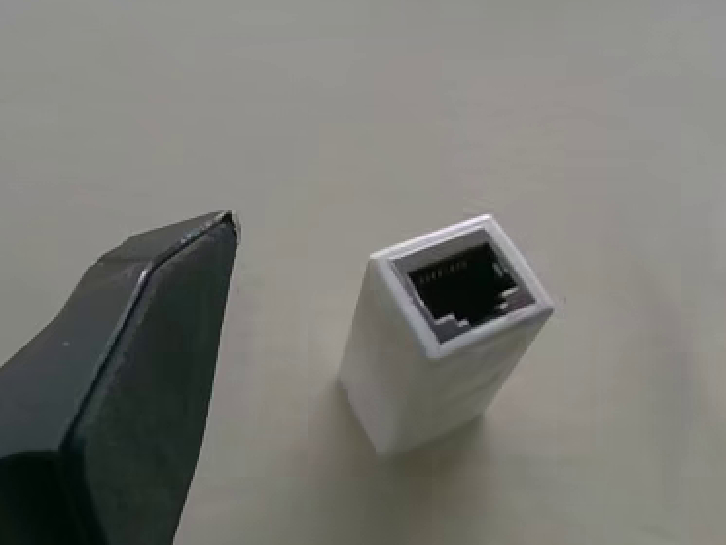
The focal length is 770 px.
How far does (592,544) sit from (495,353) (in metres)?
0.038

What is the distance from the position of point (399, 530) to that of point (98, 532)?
62 millimetres

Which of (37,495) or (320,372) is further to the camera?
(320,372)

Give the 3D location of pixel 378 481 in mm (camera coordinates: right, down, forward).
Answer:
(3, 32, 122)

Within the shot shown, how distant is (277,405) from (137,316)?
0.055 metres

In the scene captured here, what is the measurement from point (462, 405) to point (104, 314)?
0.206ft

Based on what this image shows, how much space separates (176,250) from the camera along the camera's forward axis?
8.8 cm

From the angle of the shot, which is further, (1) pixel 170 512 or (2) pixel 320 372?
(2) pixel 320 372

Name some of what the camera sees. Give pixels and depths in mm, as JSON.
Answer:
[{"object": "upright white coupler", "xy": [444, 331], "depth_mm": 99}]

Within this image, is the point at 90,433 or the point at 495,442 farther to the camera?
the point at 495,442

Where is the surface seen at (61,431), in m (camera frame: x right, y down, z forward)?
(-0.023, 0.012, 0.062)

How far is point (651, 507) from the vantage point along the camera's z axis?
0.406 feet

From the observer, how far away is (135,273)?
79 millimetres

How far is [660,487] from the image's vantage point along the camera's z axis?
125mm

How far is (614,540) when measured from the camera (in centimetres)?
12.1

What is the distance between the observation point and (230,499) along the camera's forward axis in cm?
11.6

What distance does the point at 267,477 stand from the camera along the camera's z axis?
11.8cm

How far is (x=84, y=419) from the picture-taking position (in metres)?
0.064
